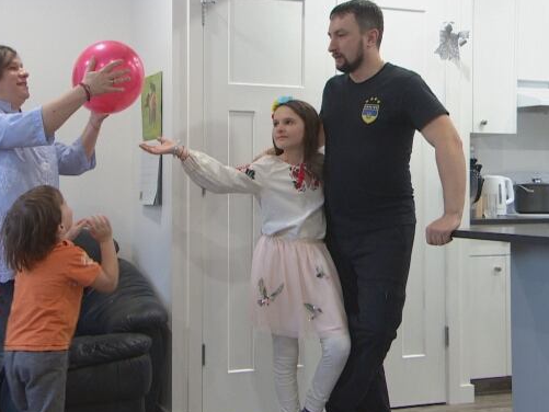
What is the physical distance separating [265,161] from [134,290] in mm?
883

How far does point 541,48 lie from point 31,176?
10.1 ft

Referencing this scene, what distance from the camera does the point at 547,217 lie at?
12.7 feet

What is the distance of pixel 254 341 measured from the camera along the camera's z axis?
9.76ft

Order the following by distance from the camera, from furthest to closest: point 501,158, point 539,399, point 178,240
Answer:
1. point 501,158
2. point 178,240
3. point 539,399

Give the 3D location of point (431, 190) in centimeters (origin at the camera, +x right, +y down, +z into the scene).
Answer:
(74, -8, 329)

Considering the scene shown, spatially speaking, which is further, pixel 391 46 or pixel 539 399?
pixel 391 46

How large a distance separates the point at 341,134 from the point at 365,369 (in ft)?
2.53

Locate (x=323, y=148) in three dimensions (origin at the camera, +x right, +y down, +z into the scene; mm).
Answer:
(188, -221, 2623)

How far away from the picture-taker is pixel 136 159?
3.45 metres

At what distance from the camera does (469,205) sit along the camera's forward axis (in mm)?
3544

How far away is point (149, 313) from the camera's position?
2.69m

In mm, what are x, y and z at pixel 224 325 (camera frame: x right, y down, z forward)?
(-218, 518, 2928)

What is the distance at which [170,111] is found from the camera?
2866 mm

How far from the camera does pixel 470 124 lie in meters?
3.73

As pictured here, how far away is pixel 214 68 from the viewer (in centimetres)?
289

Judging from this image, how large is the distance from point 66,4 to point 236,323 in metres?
1.87

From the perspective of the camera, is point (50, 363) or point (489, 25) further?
point (489, 25)

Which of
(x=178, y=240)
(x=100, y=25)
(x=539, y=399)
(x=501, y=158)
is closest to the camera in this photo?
(x=539, y=399)

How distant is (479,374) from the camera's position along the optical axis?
3584 mm

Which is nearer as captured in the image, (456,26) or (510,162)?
(456,26)

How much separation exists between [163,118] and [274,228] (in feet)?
2.76

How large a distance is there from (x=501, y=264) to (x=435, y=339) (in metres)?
0.61
